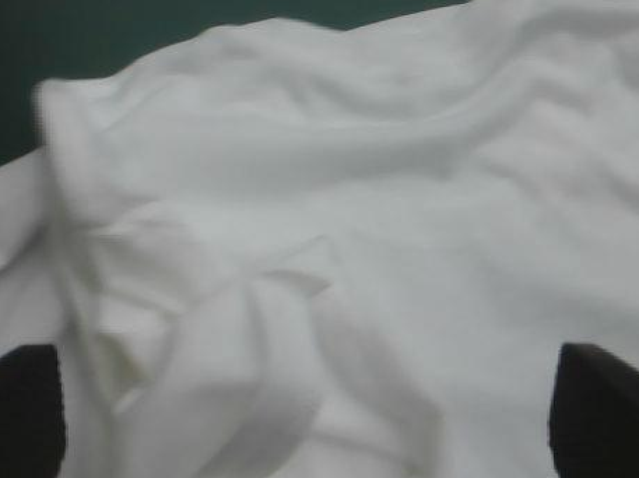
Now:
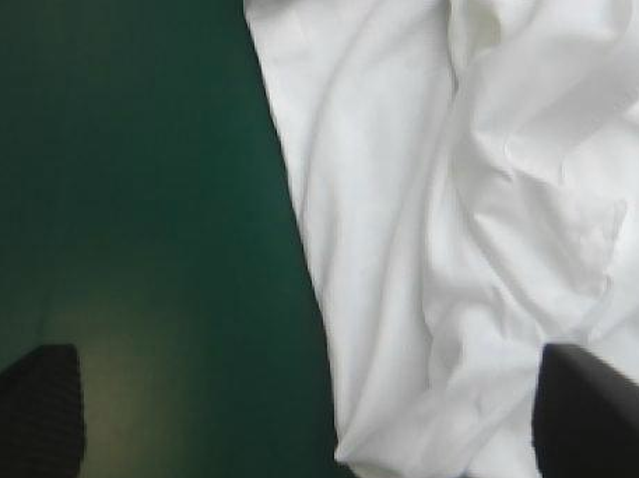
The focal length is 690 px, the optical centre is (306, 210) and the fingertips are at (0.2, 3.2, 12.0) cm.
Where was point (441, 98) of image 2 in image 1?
[95, 439]
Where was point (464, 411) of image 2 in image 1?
out of view
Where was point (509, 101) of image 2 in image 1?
[161, 466]
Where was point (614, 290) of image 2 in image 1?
out of view
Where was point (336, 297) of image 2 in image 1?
out of view
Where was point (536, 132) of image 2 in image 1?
out of view
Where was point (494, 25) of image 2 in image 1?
[131, 362]
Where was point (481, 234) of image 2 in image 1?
out of view
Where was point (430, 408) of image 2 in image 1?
out of view
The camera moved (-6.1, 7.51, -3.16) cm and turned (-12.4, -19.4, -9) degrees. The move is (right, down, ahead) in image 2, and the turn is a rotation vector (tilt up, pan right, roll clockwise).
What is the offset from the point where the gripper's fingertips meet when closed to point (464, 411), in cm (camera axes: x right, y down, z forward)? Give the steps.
Match in image 1: out of view, so can't triangulate
Depth by eye ≈ 25.3 cm
Right of the camera = (x − centre x) × depth ÷ focal length = (464 − 306) × 25.3 ÷ 690 = 5.8 cm
Down from the camera = (y − centre y) × depth ÷ focal length = (411 − 210) × 25.3 ÷ 690 = 7.4 cm
From the fingertips = (right, down, depth) − fingertips = (5.8, 7.4, 25.3) − (0.2, 3.2, 12.0) = (5.6, 4.2, 13.3) cm
Between the fingers? no
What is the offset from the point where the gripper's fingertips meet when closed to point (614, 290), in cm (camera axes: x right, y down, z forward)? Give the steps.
Match in image 1: out of view, so can't triangulate
Depth by eye ≈ 29.2 cm
Right of the camera = (x − centre x) × depth ÷ focal length = (614 − 306) × 29.2 ÷ 690 = 13.0 cm
Down from the camera = (y − centre y) × depth ÷ focal length = (290 − 210) × 29.2 ÷ 690 = 3.4 cm
From the fingertips = (right, down, depth) − fingertips = (13.0, 3.4, 29.2) − (0.2, 3.2, 12.0) = (12.8, 0.2, 17.2) cm
Between the fingers? no
